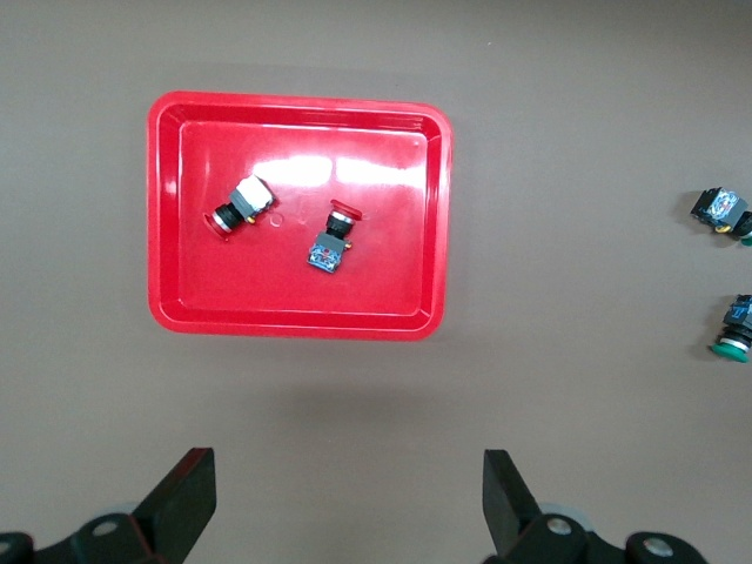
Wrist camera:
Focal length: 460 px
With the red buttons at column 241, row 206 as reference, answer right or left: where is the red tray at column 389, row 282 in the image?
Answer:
right
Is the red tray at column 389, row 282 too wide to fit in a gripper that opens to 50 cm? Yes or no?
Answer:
no
